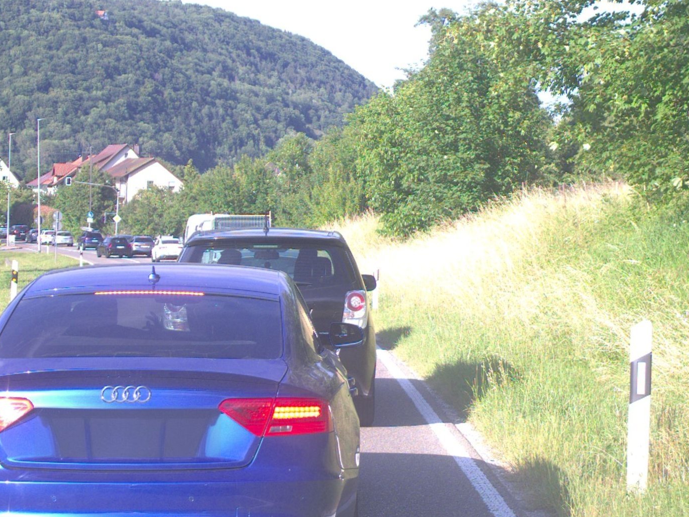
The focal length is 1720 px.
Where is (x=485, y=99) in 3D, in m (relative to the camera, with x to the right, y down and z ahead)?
(4.68, -5.23, 56.86)

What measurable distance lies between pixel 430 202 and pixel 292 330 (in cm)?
5163

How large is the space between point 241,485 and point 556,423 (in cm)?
643

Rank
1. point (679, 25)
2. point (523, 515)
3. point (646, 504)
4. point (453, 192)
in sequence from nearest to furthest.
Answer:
1. point (646, 504)
2. point (523, 515)
3. point (679, 25)
4. point (453, 192)

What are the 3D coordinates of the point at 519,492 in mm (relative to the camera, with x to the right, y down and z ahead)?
(1086, 1445, 10689)

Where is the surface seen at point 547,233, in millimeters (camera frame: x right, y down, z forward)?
(5162, -629, 43746)

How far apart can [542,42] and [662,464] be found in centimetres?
1772

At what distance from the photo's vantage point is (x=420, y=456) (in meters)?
12.2

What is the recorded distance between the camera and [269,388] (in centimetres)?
656

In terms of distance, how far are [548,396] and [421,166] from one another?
159 ft

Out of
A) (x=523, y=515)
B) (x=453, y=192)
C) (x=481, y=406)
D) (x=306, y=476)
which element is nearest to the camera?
(x=306, y=476)

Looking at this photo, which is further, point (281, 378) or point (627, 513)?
point (627, 513)

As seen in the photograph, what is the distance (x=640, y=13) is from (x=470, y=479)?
17259 millimetres

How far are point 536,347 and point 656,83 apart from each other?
6633 millimetres

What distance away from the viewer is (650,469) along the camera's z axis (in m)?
10.0

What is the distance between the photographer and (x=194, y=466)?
6.47m

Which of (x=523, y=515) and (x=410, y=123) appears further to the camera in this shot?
(x=410, y=123)

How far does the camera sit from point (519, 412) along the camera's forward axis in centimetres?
1355

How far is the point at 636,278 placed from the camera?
82.0ft

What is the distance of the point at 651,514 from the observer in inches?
351

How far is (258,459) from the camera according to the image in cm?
650

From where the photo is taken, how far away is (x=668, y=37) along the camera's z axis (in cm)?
2332

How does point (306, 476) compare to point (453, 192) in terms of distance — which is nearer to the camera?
point (306, 476)
